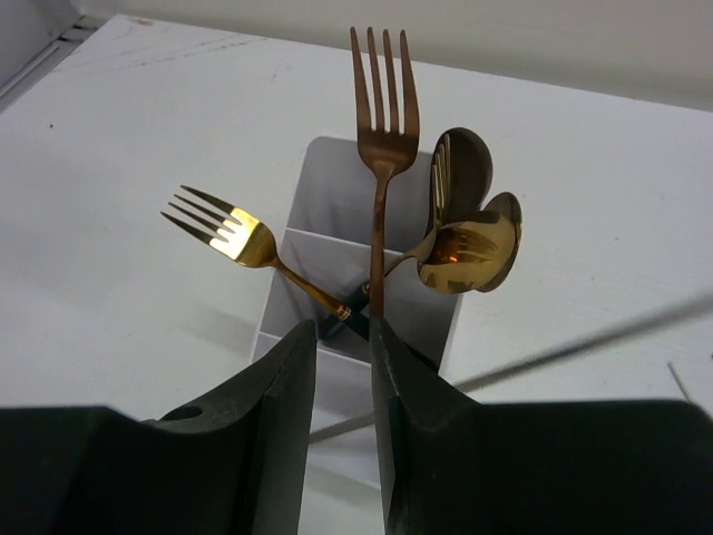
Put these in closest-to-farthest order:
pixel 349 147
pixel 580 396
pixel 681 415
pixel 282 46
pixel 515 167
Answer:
pixel 681 415, pixel 349 147, pixel 580 396, pixel 515 167, pixel 282 46

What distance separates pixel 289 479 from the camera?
9.8 centimetres

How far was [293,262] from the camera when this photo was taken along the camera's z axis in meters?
0.23

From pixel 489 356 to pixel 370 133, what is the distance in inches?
7.07

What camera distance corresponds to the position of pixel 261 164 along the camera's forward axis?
410 millimetres

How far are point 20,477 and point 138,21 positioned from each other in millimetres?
690

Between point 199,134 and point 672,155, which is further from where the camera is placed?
point 199,134

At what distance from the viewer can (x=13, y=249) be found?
394 mm

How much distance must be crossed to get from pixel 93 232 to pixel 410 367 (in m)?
0.39

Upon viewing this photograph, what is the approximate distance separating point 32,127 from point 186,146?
0.20m

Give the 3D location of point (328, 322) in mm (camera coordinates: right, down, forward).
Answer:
(-20, 34, 293)

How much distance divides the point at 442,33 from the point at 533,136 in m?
0.15

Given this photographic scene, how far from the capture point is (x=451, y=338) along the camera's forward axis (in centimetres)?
19.9

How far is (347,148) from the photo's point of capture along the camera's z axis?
0.746 ft

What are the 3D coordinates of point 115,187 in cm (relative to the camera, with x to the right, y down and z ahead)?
(-23.3, -7.9, 41.8)

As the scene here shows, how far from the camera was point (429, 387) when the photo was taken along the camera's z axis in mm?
86

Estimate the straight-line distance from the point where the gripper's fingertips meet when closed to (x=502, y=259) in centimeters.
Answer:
6.5

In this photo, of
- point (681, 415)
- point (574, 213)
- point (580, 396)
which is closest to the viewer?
point (681, 415)

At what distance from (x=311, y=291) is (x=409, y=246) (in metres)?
0.07

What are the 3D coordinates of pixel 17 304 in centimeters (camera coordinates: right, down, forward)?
(-28.5, 2.8, 36.3)

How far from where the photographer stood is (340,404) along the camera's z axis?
275 millimetres

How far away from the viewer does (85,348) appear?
0.33m

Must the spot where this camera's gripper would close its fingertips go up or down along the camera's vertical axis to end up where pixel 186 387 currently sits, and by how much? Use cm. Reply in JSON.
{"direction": "down", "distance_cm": 6.3}

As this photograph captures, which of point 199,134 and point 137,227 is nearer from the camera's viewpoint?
point 137,227

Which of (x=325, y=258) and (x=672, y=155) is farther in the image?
(x=672, y=155)

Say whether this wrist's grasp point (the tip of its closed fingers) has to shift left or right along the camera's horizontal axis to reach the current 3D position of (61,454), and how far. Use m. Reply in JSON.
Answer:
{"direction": "left", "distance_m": 0.016}

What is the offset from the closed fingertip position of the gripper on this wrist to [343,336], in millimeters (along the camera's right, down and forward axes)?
(-5, 26, 156)
